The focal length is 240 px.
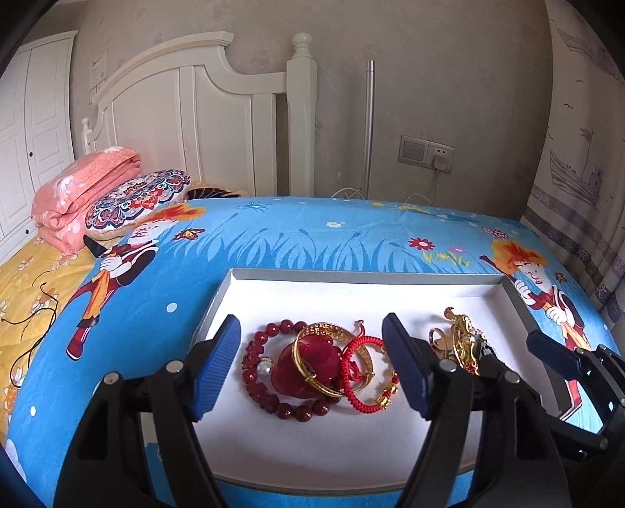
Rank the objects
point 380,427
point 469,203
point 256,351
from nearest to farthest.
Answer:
1. point 380,427
2. point 256,351
3. point 469,203

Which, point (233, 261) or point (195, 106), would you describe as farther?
point (195, 106)

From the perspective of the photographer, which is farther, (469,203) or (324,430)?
(469,203)

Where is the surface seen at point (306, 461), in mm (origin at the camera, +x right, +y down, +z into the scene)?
(-3, 124, 108)

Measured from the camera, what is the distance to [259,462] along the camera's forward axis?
0.346ft

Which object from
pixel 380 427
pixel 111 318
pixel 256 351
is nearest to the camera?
pixel 380 427

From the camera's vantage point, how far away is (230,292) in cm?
20.6

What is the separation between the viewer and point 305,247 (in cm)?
30.1

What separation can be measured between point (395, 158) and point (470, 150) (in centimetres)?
25.1

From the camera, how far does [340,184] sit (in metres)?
0.76

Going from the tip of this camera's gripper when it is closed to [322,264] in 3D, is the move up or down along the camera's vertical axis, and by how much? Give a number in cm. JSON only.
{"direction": "up", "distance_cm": 2.6}

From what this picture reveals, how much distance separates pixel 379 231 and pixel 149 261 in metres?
0.32

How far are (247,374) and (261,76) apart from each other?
2.524 feet

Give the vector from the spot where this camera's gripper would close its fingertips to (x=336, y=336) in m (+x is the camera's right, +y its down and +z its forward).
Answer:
(0.019, 0.024, 0.042)

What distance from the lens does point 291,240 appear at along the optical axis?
31.3 cm

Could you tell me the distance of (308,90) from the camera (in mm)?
561

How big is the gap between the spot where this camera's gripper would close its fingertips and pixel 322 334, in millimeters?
47

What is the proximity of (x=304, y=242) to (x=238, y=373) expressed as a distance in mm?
191

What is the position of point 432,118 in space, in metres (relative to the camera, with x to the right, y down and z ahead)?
(0.359, -0.411, 0.563)

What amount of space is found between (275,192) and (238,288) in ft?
2.10

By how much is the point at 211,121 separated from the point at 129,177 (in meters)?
0.48

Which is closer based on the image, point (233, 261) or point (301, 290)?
point (301, 290)

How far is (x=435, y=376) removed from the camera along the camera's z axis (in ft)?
0.23

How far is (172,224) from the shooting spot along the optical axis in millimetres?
336

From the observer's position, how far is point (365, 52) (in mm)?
504

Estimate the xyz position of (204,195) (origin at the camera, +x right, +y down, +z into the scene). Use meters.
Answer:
(-0.342, -0.198, 0.700)

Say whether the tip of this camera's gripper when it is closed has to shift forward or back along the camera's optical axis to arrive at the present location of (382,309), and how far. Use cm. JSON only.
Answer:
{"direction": "forward", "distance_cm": 7.9}
